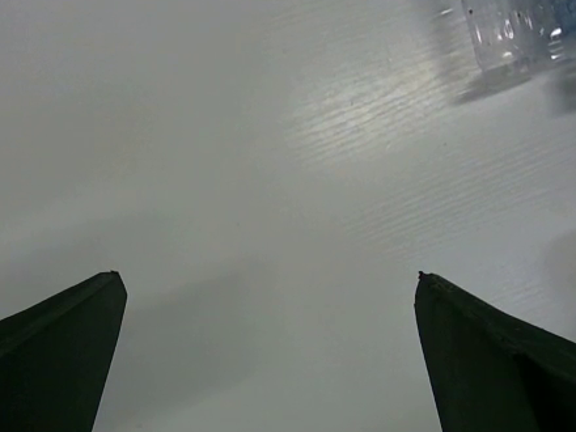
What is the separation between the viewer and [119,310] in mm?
151

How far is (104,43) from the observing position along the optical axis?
0.332 metres

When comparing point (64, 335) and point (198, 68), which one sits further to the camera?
point (198, 68)

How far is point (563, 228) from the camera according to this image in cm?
36.9

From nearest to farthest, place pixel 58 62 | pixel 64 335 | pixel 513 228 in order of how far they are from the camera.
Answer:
pixel 64 335 < pixel 58 62 < pixel 513 228

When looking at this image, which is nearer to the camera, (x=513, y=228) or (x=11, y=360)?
(x=11, y=360)

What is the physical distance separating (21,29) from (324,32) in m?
0.195

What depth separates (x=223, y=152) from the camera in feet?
1.128

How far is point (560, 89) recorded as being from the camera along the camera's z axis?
0.360 metres

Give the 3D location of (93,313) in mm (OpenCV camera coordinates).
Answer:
(-49, 25, 128)

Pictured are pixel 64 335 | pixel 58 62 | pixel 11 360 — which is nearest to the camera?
pixel 11 360

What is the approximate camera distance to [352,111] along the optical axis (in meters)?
0.349

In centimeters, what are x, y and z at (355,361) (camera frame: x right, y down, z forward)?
(4.8, 10.4, 36.3)

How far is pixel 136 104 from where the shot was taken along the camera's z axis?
0.337 m

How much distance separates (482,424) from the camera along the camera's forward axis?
0.325 ft

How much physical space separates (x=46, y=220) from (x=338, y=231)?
7.69 inches

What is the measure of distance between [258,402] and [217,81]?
0.222m

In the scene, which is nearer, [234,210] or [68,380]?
[68,380]

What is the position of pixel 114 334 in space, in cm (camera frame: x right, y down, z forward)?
(-5.0, 3.4, 14.6)

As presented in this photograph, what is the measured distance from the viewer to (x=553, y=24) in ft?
1.066

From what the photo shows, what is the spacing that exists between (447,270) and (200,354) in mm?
182

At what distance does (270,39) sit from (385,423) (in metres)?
0.281

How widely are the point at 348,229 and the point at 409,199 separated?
4.7 cm
